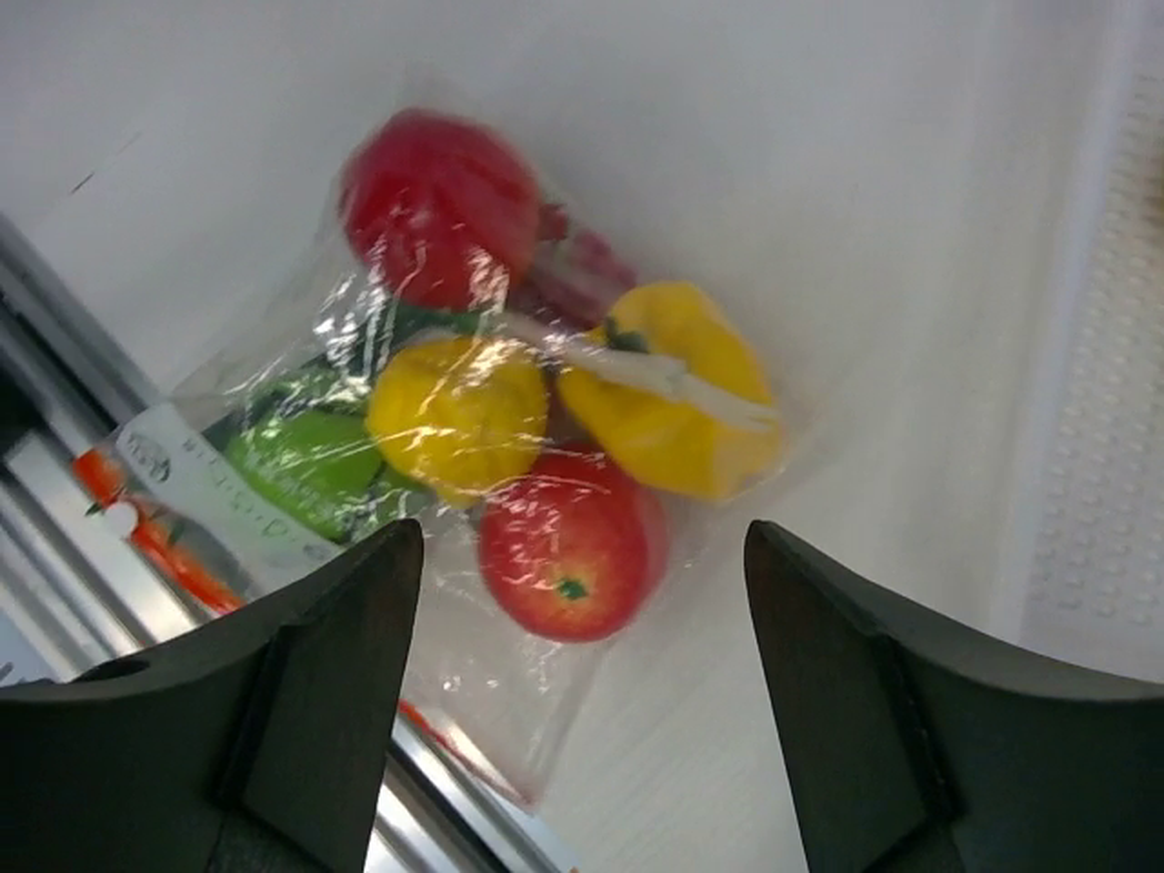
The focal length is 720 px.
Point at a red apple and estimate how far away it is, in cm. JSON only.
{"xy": [568, 546], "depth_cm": 26.3}
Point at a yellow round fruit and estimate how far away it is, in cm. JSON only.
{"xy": [455, 415], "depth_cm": 25.6}
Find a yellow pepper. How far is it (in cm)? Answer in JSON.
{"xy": [682, 410], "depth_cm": 25.0}
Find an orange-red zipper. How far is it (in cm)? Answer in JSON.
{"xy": [146, 528], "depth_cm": 31.6}
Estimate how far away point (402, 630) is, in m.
0.14
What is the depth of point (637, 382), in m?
0.25
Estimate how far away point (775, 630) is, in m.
0.13
